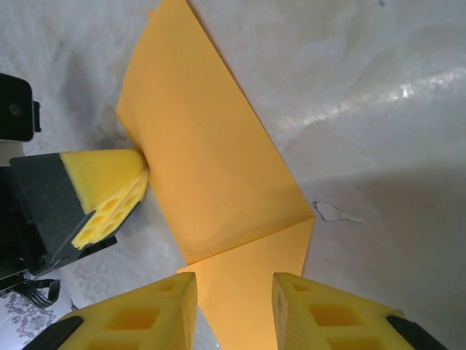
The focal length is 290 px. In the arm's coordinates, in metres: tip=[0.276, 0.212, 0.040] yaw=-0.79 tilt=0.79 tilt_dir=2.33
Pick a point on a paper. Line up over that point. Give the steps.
Paper: pixel (226, 189)
Where the gripper would land: (288, 245)
Gap right in the picture ≈ -0.033 m
Gap up in the picture ≈ 0.014 m
Picture right, in the arm's axes = (cos(yaw), sin(yaw)) = (cos(-0.79), sin(-0.79)) = (0.704, -0.710)
Picture up, in the arm's axes = (-sin(yaw), cos(yaw)) = (0.710, 0.704)
Move = gap right × picture right + gap up × picture up = -0.033 × (0.704, -0.710) + 0.014 × (0.710, 0.704) = (-0.013, 0.033) m
Target = tip + move = (0.276, 0.212) + (-0.013, 0.033) = (0.263, 0.245) m
Distance to move = √((-0.013)² + 0.033²) = 0.035 m
Lined up already (within 0.02 m)? 0.035 ≥ 0.02, so no
